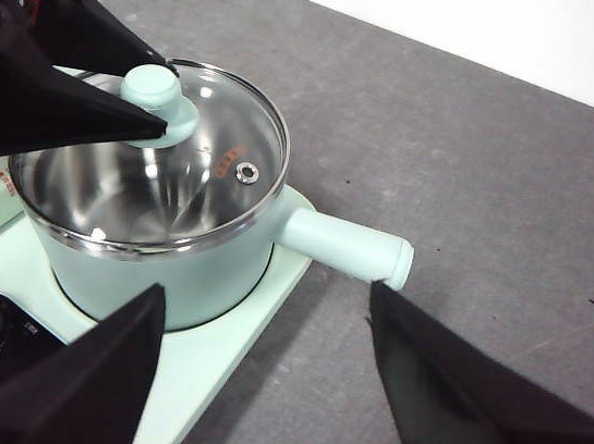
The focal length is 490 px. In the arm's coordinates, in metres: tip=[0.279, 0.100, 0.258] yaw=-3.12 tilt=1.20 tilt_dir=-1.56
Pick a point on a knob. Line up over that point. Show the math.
Knob: pixel (152, 89)
Going straight down, the gripper lands: below the image
Offset right in the image ≈ -0.058 m
Offset up in the image ≈ 0.145 m
Image right, in the arm's axes = (cos(yaw), sin(yaw)) = (cos(-3.12), sin(-3.12)) = (-1.000, -0.022)
Image up, in the arm's axes = (-sin(yaw), cos(yaw)) = (0.022, -1.000)
Move = offset right × image right + offset up × image up = -0.058 × (-1.000, -0.022) + 0.145 × (0.022, -1.000) = (0.061, -0.144) m
New position = tip + move = (0.279, 0.100) + (0.061, -0.144) = (0.340, -0.044) m
Length of the move = √(0.061² + (-0.144)²) = 0.156 m
Lined up already (within 0.02 m)? 0.156 ≥ 0.02, so no
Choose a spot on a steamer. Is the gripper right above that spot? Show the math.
Steamer: pixel (183, 270)
Going straight down, the gripper lands: below the image
Offset right in the image ≈ -0.039 m
Offset up in the image ≈ 0.085 m
Image right, in the arm's axes = (cos(yaw), sin(yaw)) = (cos(-3.12), sin(-3.12)) = (-1.000, -0.022)
Image up, in the arm's axes = (-sin(yaw), cos(yaw)) = (0.022, -1.000)
Move = offset right × image right + offset up × image up = -0.039 × (-1.000, -0.022) + 0.085 × (0.022, -1.000) = (0.041, -0.084) m
New position = tip + move = (0.279, 0.100) + (0.041, -0.084) = (0.320, 0.016) m
Length of the move = √(0.041² + (-0.084)²) = 0.093 m
Lined up (within 0.02 m)? 0.093 ≥ 0.02, so no
